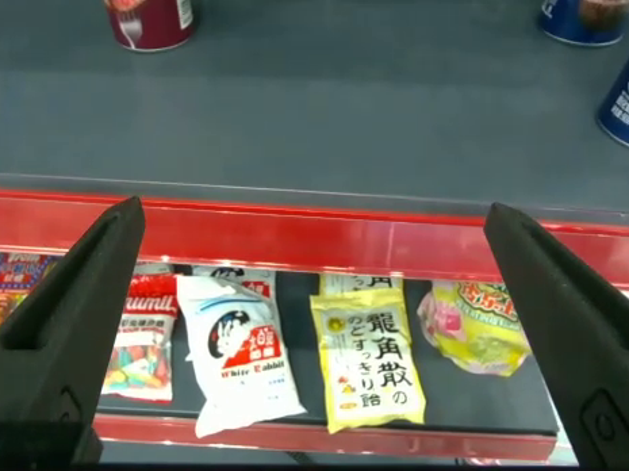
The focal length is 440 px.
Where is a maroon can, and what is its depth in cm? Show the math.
Location: (148, 8)
Opposite edges: (108, 17), (192, 17)
Apparent size = 192 - 108 = 84 px
True size ≈ 5.7 cm
Depth = focal length × true size / apparent size = 440 × 5.7 / 84 = 29.9 cm
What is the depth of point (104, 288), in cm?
9.9
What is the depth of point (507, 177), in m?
0.223
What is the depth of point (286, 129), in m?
0.253
